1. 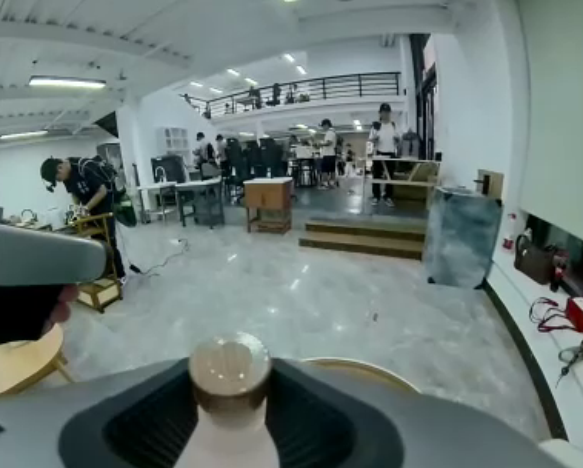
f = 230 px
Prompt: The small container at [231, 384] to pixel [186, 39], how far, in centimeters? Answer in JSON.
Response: {"estimate_cm": 374}

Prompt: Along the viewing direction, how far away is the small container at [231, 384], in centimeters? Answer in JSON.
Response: {"estimate_cm": 8}

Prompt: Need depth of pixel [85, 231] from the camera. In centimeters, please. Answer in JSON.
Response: {"estimate_cm": 129}

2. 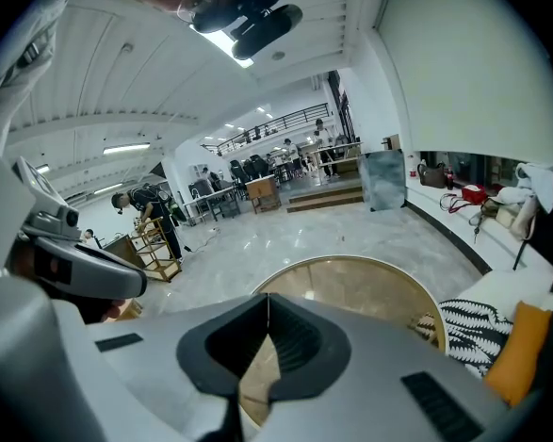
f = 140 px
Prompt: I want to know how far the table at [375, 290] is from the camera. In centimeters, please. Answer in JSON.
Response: {"estimate_cm": 45}

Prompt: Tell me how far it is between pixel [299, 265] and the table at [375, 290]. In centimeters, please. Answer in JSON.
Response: {"estimate_cm": 32}

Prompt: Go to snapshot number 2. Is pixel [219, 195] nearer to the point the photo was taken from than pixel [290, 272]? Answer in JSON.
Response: {"estimate": false}

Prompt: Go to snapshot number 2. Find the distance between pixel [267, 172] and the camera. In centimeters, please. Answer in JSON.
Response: {"estimate_cm": 364}

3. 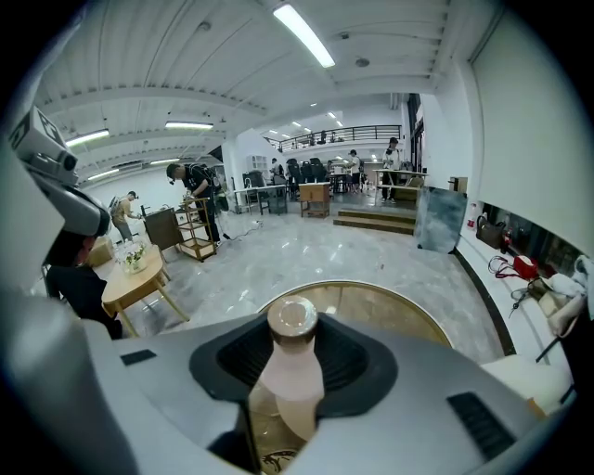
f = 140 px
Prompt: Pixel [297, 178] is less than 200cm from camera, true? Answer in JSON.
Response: {"estimate": false}

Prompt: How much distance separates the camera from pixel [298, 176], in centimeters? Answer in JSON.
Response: {"estimate_cm": 356}

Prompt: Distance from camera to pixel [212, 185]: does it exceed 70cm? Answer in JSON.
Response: {"estimate": true}

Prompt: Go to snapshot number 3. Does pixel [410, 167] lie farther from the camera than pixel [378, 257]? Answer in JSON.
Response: {"estimate": true}

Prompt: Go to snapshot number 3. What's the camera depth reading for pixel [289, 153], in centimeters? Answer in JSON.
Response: {"estimate_cm": 479}

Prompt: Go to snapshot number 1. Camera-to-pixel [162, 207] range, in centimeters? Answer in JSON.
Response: {"estimate_cm": 380}

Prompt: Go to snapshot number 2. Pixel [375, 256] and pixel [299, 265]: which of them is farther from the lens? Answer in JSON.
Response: {"estimate": "pixel [375, 256]"}

